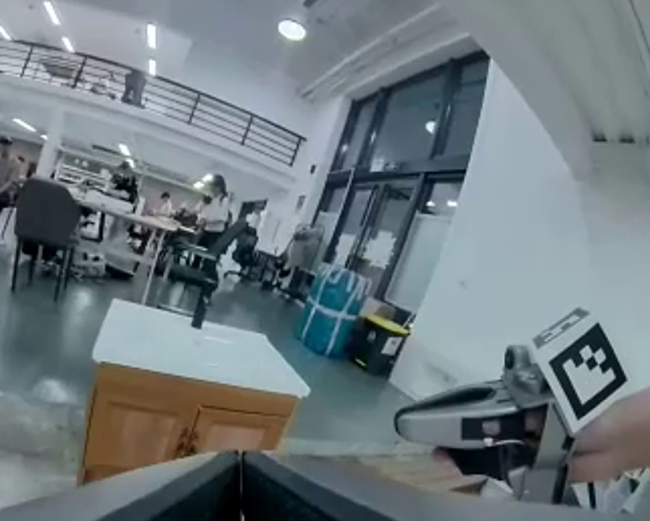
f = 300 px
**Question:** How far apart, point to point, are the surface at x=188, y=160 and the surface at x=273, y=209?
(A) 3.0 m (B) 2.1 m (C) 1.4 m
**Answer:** (B)

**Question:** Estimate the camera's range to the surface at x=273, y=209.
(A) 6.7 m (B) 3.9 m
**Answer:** (A)

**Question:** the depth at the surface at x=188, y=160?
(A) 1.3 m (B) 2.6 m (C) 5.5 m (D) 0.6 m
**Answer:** (C)

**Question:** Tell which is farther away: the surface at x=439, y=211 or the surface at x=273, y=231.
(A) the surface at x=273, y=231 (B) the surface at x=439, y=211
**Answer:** (A)

